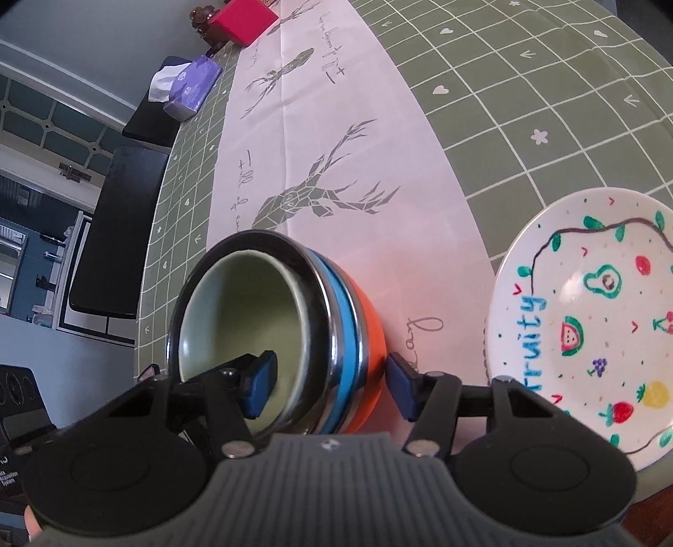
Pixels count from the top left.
**Question:** What depth would a depth sensor at the camera report for the point at (531, 409)?
**Answer:** 0.069 metres

**Question:** From where the camera stands, is the point at (302, 80) or the point at (388, 319) closer?
**Answer:** the point at (388, 319)

**Question:** Pick the nearer of the point at (312, 280) and the point at (473, 286).
**Answer:** the point at (312, 280)

**Question:** how much further back is the point at (346, 147) compared to the point at (464, 80)
**Answer:** 0.061 metres

